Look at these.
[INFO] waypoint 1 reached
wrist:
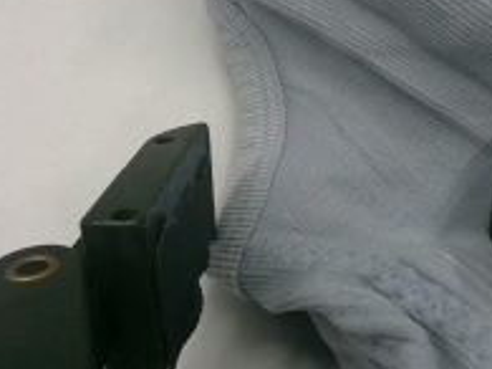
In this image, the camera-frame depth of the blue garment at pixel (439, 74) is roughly 10.0cm.
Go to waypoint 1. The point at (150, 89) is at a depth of 13.8cm.
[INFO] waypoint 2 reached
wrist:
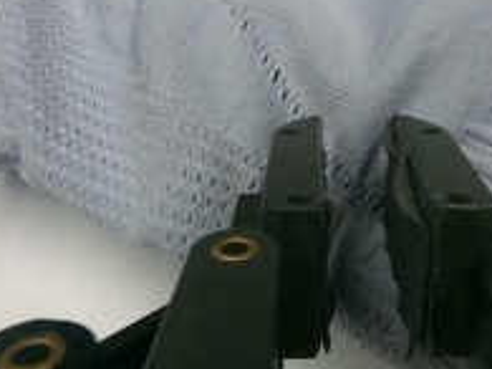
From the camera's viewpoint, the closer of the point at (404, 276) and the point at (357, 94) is the point at (404, 276).
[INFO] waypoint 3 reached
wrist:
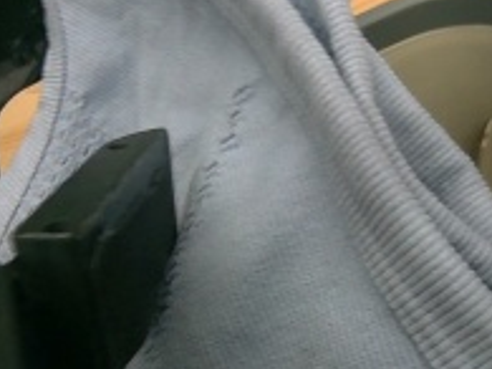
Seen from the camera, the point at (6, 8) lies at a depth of 130.1cm.
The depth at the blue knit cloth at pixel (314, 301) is 9.3cm.
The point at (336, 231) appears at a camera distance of 9.4cm.
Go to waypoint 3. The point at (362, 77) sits 9.7cm from the camera.
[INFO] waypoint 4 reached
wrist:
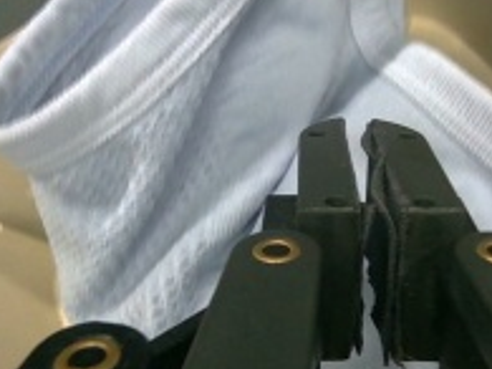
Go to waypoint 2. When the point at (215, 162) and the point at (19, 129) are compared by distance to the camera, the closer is the point at (215, 162).
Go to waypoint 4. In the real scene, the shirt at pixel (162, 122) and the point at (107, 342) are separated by 6.0cm, point to point.
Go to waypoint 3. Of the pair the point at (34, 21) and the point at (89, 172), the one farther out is the point at (34, 21).
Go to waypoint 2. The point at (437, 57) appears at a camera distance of 10.9cm.
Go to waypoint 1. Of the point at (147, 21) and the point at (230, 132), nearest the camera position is the point at (230, 132).
